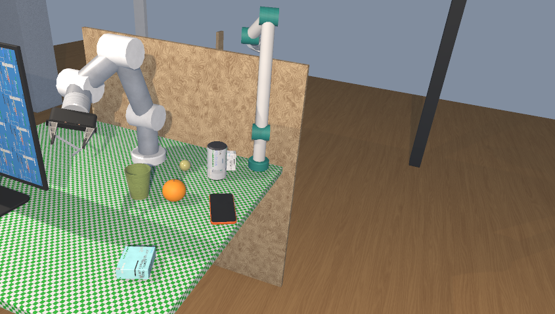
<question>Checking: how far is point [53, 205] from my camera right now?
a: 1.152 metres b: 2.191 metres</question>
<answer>a</answer>
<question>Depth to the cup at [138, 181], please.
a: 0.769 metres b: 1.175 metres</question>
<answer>b</answer>
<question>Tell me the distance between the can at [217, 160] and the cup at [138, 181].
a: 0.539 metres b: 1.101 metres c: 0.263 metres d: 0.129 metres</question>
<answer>c</answer>
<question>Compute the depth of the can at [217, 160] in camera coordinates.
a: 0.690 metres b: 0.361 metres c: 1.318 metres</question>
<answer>c</answer>
